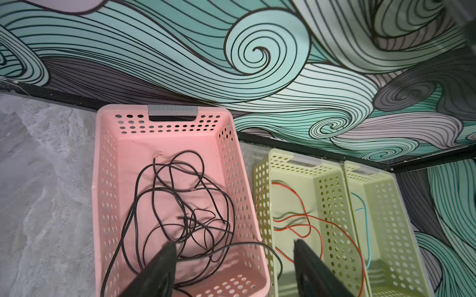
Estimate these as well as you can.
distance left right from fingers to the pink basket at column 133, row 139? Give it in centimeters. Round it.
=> 19 to the left
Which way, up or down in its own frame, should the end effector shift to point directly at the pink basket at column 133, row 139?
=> down
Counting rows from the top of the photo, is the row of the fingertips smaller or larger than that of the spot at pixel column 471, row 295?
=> smaller
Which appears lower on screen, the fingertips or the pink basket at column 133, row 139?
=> the fingertips
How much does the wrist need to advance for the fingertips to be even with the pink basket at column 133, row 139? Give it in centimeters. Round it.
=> 23
